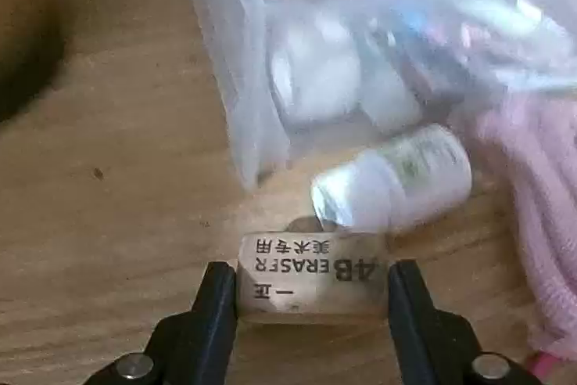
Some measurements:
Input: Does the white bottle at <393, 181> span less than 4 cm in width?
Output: Yep
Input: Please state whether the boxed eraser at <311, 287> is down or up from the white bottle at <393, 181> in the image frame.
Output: Down
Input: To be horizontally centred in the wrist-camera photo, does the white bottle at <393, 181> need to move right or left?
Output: Left
